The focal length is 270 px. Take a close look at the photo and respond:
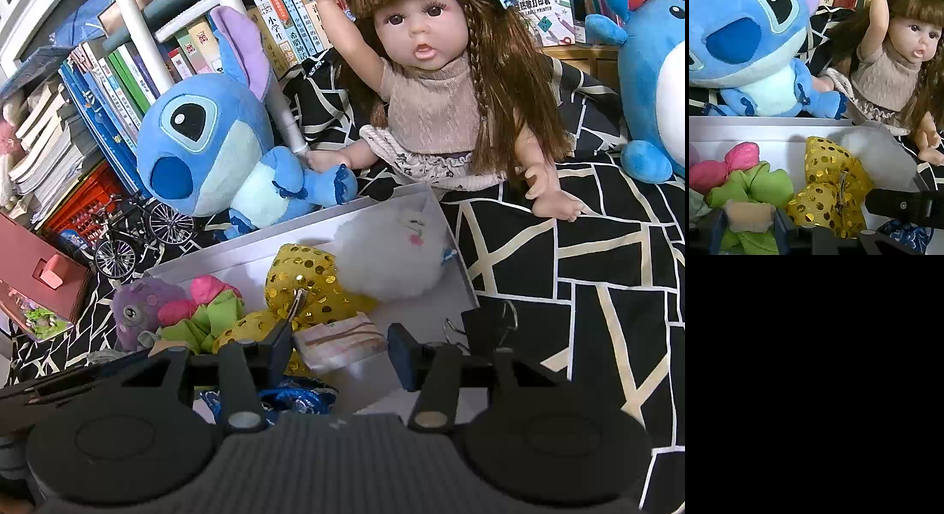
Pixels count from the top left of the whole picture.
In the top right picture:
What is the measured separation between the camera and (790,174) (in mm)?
252

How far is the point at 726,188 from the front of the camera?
0.168 m

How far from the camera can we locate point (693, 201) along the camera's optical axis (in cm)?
15.0

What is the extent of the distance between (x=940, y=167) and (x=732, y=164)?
0.315 meters

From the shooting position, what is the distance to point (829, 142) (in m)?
0.255

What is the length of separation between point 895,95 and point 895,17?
0.106 meters

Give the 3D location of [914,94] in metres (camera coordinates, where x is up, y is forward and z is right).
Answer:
(0.048, 0.360, 0.139)

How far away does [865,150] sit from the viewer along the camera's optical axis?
0.259 meters

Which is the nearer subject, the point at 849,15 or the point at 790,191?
the point at 790,191

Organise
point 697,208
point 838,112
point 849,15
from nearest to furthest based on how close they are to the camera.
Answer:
1. point 697,208
2. point 838,112
3. point 849,15

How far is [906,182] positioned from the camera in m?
0.256

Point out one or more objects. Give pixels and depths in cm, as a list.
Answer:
- blue plush (739,42): 20.8 cm
- green fabric flower (753,189): 19.0 cm
- white box (717,129): 24.4 cm

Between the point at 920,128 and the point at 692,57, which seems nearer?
the point at 692,57

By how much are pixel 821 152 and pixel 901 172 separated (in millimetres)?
85

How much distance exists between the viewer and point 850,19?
0.336 metres

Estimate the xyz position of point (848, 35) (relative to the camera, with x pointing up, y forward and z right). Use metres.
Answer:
(0.123, 0.349, 0.047)

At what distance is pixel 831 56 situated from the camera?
0.379 metres
